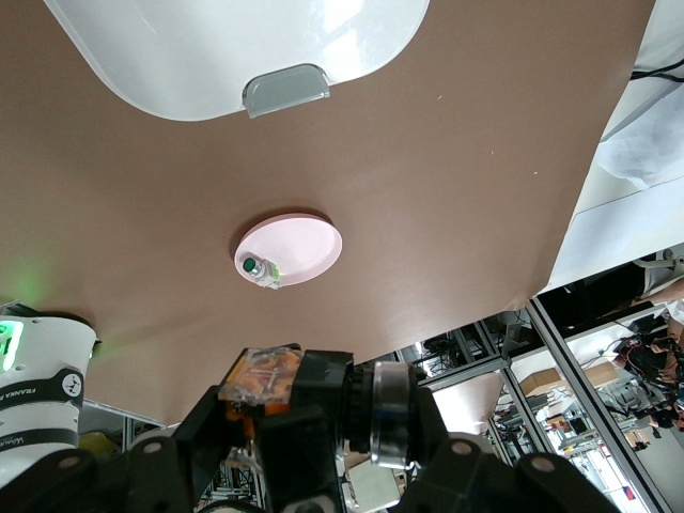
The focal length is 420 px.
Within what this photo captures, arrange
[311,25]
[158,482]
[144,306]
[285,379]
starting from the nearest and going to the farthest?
1. [158,482]
2. [285,379]
3. [311,25]
4. [144,306]

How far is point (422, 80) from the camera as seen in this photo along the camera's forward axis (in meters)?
0.515

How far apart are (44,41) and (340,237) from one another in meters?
0.448

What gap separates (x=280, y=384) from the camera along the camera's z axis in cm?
14.3

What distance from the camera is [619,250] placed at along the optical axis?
3.755 ft

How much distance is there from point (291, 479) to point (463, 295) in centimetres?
98.7

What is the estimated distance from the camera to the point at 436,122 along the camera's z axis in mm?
575

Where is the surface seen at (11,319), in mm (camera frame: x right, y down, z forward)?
(-503, 87, 617)

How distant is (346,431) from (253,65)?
249mm

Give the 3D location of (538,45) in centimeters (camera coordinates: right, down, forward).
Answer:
(24.3, -27.2, 51.9)

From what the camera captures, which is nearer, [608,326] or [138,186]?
[138,186]

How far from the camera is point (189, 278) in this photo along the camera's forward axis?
697 millimetres

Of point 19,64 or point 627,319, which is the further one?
point 627,319

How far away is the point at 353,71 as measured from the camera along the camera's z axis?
307 millimetres

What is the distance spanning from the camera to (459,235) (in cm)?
82.6

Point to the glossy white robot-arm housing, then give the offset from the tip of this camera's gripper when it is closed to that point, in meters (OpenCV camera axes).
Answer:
[37, 401], offset (-0.427, 0.137, 0.420)

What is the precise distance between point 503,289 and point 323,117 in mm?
778

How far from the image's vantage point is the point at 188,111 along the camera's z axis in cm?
29.8
